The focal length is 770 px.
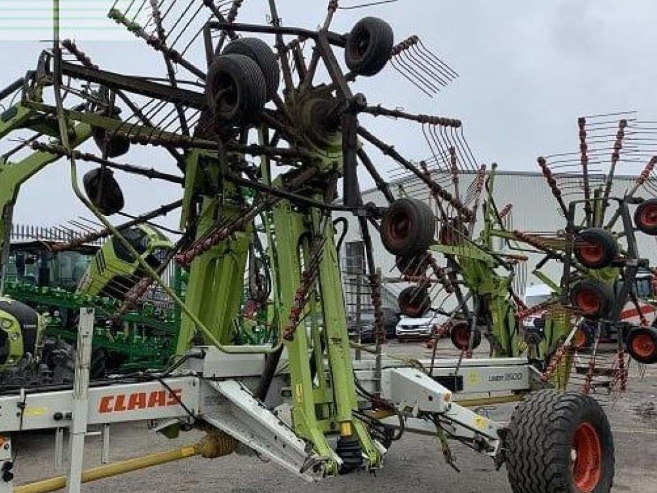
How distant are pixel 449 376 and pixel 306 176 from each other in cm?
245

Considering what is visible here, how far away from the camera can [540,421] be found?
5.62m

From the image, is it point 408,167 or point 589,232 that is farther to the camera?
point 589,232

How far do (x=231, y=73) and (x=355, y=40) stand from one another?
1.15 meters

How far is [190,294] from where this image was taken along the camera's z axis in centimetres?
556

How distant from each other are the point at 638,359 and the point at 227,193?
620 cm

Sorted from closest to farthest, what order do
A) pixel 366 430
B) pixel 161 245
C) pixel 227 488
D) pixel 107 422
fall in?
pixel 107 422 < pixel 366 430 < pixel 227 488 < pixel 161 245

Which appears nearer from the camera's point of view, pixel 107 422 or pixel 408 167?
pixel 107 422

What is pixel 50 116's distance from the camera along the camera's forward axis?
5714 millimetres

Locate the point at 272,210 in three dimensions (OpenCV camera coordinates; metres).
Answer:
(-0.38, -0.24, 5.17)

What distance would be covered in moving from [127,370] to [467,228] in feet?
18.5

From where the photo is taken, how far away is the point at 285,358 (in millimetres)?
5406

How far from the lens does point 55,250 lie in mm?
5725

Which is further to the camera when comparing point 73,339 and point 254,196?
point 73,339

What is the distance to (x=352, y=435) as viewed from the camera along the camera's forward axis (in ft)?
16.6

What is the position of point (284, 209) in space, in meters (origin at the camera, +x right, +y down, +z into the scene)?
(-0.30, -0.25, 5.15)

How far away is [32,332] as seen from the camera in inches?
338

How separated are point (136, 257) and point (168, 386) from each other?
828 millimetres

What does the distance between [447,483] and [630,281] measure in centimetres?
349

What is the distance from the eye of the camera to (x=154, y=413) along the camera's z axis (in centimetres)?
467

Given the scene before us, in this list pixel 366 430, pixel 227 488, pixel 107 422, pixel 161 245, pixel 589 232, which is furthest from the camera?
pixel 161 245

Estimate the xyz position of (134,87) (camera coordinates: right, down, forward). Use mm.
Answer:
(-1233, -1006, 4836)

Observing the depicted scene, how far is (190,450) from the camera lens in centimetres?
485
